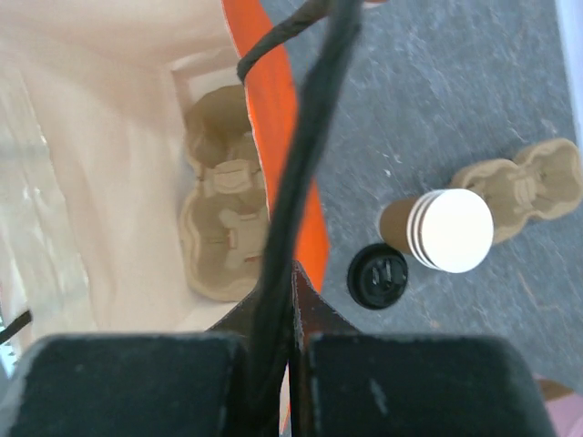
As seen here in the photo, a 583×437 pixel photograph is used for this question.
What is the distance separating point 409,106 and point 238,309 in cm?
45.8

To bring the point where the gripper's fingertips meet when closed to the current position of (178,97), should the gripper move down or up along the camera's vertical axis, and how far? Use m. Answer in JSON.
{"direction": "up", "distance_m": 0.146}

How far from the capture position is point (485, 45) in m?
0.508

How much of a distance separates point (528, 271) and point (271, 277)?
582mm

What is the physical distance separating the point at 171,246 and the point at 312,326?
0.314 m

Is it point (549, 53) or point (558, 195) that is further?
point (549, 53)

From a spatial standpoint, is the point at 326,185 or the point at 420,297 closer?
the point at 326,185

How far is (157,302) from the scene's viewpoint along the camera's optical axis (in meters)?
0.358

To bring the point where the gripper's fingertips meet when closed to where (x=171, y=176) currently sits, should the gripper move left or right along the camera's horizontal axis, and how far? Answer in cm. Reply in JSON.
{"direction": "left", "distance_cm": 12.1}

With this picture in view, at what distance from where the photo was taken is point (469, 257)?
0.374 m

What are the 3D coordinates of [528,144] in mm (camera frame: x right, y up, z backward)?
(367, 115, -542)

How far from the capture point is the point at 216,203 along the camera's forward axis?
0.344 meters

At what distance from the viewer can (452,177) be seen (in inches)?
19.86

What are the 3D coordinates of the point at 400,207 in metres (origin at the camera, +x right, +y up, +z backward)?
(0.131, 0.014, -0.423)

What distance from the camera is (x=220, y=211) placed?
346 millimetres

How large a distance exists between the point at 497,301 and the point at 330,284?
0.282 metres

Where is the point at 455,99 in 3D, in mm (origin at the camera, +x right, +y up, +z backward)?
(233, 169, -499)

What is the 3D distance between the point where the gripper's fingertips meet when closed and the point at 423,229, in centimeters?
25.3

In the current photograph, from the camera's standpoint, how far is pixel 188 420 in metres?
0.030

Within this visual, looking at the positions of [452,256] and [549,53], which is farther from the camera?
[549,53]

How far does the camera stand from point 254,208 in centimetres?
34.9

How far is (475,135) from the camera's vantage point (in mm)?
512

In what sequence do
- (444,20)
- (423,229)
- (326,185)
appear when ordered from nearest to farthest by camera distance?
(423,229), (326,185), (444,20)

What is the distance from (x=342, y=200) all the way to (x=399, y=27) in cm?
24.3

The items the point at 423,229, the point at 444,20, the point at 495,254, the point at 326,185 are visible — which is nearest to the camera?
the point at 423,229

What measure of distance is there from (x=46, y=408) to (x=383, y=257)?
0.448 m

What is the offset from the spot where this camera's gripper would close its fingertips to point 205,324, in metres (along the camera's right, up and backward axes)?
(-0.090, -0.093, -0.237)
